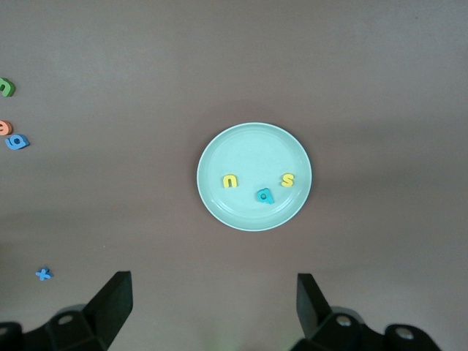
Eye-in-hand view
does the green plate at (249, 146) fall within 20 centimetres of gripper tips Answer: No
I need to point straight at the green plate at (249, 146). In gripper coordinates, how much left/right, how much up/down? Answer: Right: 3.8 centimetres, up: 7.3 centimetres
